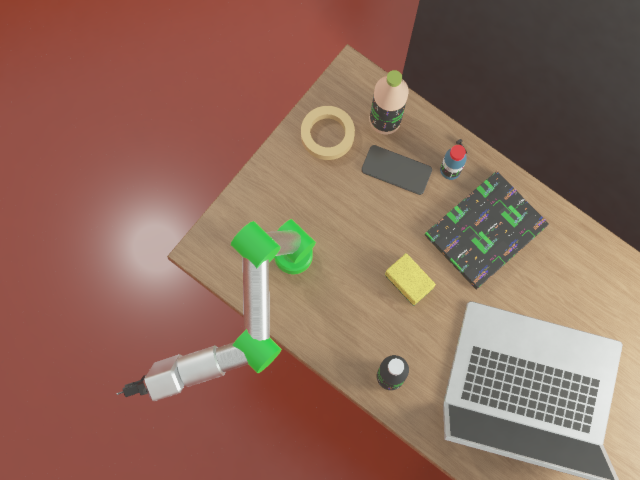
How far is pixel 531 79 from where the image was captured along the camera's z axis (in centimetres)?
273.8

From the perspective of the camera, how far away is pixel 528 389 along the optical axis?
218.8 cm

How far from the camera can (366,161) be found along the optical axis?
2319 millimetres

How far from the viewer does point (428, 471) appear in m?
3.081

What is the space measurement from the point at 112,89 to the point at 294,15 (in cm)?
62.0

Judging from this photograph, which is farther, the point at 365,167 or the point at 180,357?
the point at 365,167

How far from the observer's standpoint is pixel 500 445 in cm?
200.5

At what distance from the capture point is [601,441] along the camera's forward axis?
2.164 m

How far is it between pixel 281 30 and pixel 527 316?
1.566 m

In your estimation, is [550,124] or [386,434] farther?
[386,434]

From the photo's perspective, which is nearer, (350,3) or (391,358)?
(391,358)

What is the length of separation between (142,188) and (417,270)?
1313 mm

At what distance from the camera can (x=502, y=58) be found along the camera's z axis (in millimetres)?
2748

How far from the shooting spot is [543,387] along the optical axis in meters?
2.190

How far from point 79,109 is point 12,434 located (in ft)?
3.278

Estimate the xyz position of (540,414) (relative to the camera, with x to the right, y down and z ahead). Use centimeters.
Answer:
(44.0, 34.8, 217.4)

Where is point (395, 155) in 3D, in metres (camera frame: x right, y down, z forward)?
(0.161, -0.180, 2.324)
